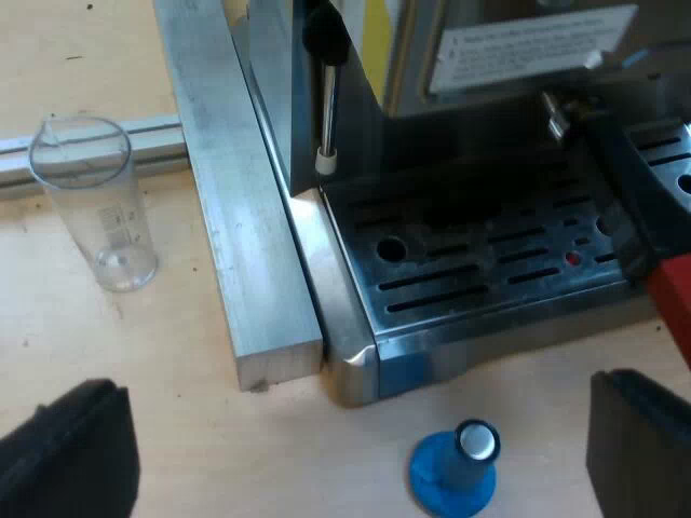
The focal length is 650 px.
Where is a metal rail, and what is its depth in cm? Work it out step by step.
Location: (231, 216)
Opposite edges: (199, 196), (276, 179)
Size in the image = sqrt((276 - 199)**2 + (196 - 179)**2) = 79 px
Physical size ~ 5.1 cm
Depth = focal length * physical size / size in the image = 650 * 5.1 / 79 = 42.0 cm
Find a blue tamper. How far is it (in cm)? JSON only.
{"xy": [452, 472], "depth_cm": 35.1}
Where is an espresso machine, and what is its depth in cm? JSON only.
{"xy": [486, 259], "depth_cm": 41.0}
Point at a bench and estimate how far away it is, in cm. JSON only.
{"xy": [162, 355], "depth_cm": 41.9}
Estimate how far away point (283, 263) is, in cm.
40.2
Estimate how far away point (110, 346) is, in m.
0.419
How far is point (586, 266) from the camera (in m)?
0.414
